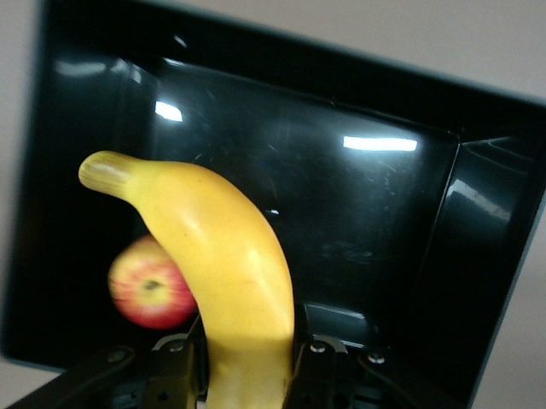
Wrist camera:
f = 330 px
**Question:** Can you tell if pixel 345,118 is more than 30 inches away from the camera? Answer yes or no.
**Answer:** no

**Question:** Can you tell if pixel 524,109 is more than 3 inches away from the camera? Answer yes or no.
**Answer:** yes

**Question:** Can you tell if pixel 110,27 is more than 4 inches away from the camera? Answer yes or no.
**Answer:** yes

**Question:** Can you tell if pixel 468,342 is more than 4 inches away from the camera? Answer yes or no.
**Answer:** yes

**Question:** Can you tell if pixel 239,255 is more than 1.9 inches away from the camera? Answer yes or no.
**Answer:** yes

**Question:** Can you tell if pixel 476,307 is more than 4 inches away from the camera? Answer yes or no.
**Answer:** yes

